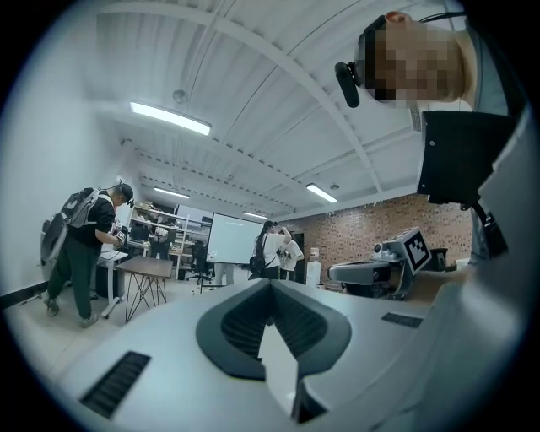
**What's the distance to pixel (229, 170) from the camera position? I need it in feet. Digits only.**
11.9

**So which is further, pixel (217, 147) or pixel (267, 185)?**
pixel (267, 185)

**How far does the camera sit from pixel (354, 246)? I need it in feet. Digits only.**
12.2

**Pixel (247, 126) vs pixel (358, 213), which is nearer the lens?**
pixel (247, 126)

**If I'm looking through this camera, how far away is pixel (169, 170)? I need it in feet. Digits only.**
10.8

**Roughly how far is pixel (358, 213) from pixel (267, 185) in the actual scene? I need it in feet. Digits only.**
10.9

